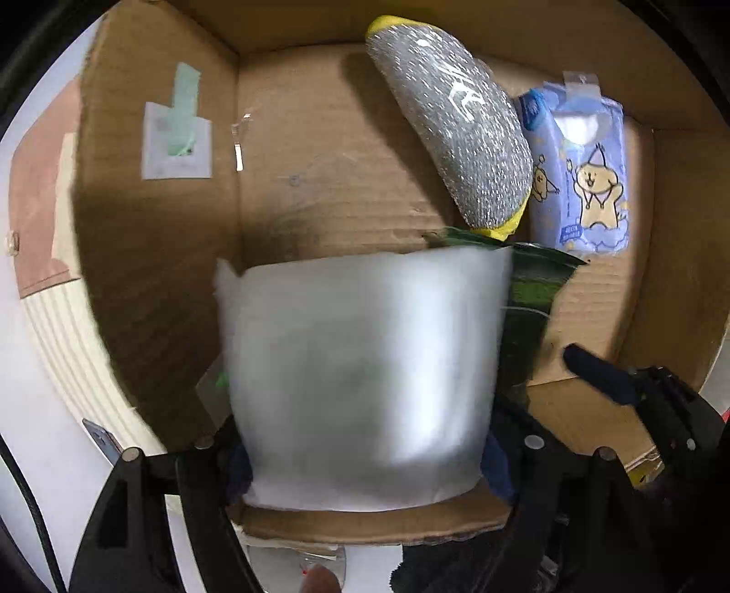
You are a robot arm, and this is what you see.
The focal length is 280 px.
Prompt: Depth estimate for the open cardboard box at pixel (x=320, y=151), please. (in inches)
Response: 4.6 inches

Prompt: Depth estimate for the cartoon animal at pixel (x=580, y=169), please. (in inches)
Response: 3.7 inches

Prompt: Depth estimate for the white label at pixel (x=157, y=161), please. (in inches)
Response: 2.8 inches

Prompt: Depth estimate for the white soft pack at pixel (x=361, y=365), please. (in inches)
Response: 3.1 inches

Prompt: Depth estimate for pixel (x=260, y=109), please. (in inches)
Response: 4.2 inches

